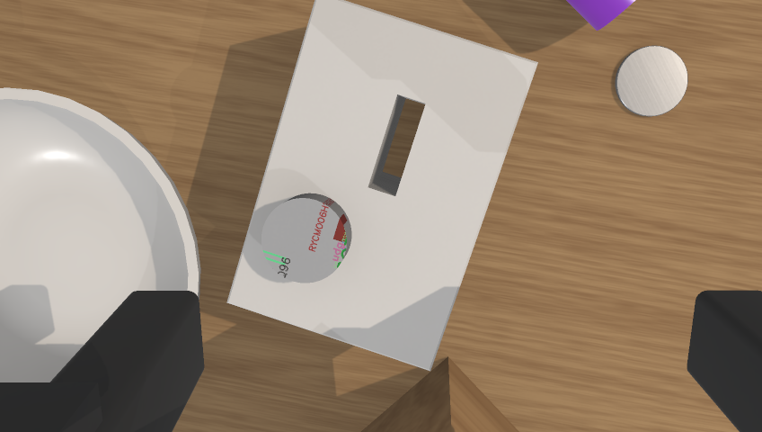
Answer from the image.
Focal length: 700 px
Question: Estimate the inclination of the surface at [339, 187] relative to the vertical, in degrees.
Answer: 90 deg.

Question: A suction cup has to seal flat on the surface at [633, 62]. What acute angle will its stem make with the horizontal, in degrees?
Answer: 90 deg.

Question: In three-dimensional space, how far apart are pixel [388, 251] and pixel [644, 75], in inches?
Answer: 4 inches.

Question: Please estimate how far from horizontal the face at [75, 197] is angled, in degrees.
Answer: 0 deg.

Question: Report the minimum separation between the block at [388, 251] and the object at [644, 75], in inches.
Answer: 1 inch.

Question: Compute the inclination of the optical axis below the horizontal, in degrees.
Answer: 80 deg.

